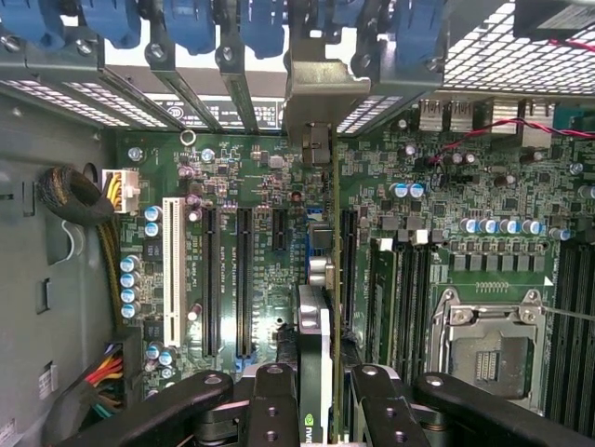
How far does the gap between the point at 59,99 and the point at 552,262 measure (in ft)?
0.925

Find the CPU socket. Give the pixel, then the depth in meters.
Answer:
[488,350], 0.233 meters

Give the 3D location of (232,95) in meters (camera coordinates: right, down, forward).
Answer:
(-0.023, -0.048, 0.133)

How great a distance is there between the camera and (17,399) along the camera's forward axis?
0.143 meters

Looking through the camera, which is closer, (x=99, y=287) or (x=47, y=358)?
(x=47, y=358)

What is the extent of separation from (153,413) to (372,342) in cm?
17.0

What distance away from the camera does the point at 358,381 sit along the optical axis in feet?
0.326

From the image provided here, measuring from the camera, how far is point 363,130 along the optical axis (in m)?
0.200

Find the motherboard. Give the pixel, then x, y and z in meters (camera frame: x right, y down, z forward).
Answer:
[260,185], at (-0.021, -0.025, 0.218)

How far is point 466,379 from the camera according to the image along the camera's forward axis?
234mm

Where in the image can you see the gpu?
[315, 325]

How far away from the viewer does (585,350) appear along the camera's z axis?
0.239m

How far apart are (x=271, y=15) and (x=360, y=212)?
144 mm

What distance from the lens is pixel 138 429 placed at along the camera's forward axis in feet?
0.248

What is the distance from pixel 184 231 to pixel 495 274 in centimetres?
19.4

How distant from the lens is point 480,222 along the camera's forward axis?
226 mm

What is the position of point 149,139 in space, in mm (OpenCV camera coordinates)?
(-85, -51, 211)

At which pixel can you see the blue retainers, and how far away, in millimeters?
(191, 23), 93 millimeters

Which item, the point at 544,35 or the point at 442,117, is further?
the point at 442,117

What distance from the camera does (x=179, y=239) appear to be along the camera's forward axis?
0.208 m

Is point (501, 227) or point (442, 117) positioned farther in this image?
point (501, 227)
